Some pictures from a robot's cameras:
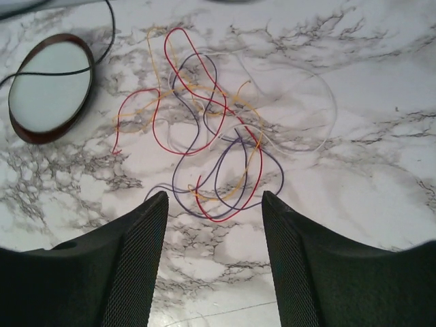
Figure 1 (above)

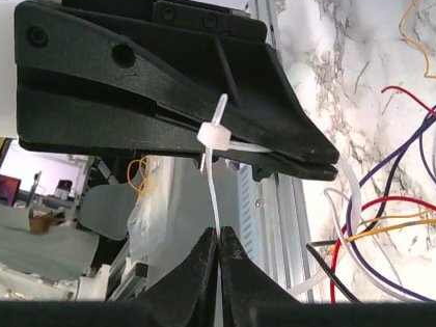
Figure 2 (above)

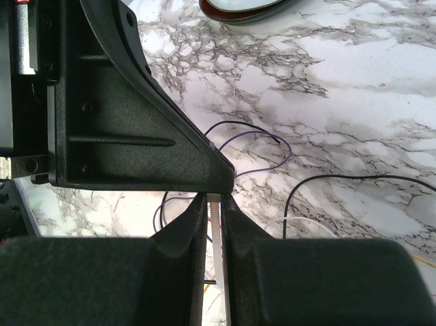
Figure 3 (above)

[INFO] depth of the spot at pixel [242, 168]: 30.7 centimetres.
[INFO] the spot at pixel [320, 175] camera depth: 26.8 centimetres.
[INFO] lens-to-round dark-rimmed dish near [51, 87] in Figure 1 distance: 46.4 centimetres.
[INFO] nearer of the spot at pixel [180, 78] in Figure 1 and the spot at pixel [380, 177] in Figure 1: The spot at pixel [380, 177] in Figure 1.
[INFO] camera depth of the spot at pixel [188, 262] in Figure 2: 10.5 centimetres.
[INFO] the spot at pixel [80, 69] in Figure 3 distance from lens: 12.5 centimetres.
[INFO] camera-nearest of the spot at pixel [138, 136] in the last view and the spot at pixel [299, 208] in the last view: The spot at pixel [138, 136] in the last view.
